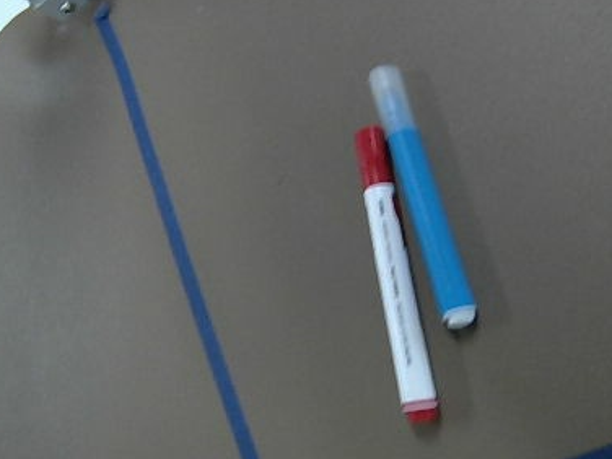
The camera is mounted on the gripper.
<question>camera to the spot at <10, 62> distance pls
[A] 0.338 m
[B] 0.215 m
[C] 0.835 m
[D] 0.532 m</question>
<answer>[D]</answer>
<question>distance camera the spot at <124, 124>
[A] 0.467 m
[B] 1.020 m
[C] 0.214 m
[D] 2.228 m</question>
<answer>[A]</answer>
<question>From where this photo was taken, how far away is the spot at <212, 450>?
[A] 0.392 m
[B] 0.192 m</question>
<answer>[A]</answer>
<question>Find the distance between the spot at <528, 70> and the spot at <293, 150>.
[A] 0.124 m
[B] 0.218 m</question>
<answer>[A]</answer>
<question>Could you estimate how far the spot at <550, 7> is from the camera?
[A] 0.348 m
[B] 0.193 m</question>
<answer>[A]</answer>
